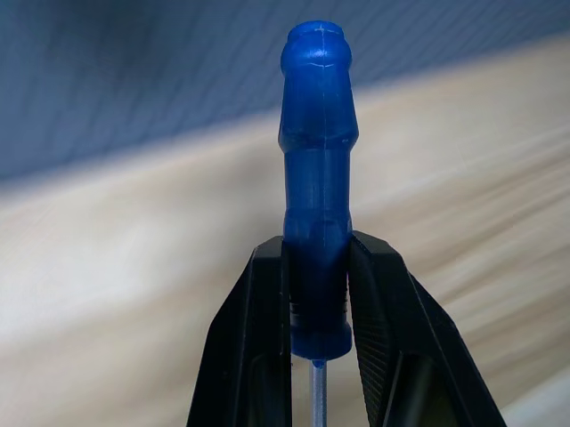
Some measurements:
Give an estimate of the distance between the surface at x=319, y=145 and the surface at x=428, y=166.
20 cm
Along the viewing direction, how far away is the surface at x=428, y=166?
27 cm
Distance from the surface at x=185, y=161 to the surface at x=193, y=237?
7 cm
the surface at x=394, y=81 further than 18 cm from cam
yes
